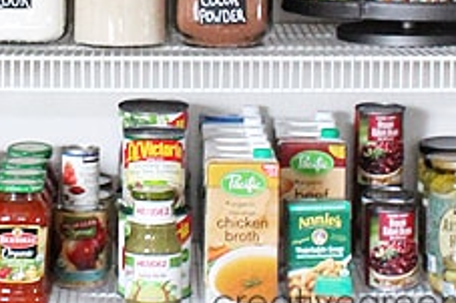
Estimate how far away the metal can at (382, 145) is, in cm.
232.6
